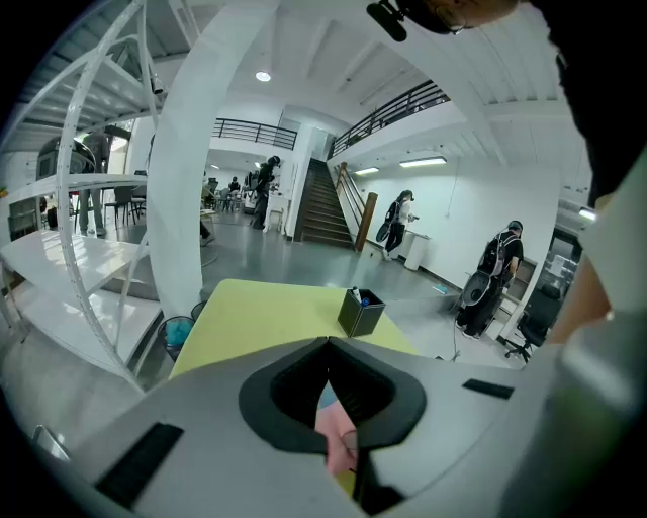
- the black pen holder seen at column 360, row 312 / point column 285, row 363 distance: 1.1 feet.
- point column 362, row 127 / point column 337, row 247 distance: 12.8 feet.
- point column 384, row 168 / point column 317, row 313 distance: 15.9 feet.
